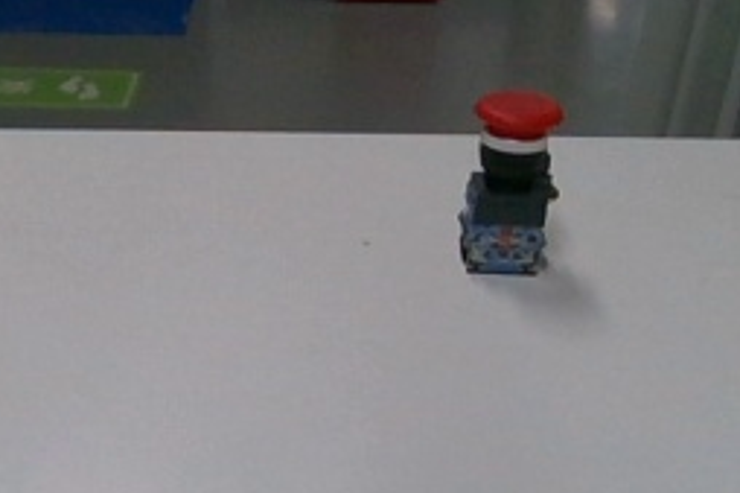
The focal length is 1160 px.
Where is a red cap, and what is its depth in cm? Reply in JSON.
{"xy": [511, 112], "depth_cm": 48.9}
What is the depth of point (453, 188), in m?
0.597
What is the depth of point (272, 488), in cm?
39.0
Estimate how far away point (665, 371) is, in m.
0.451
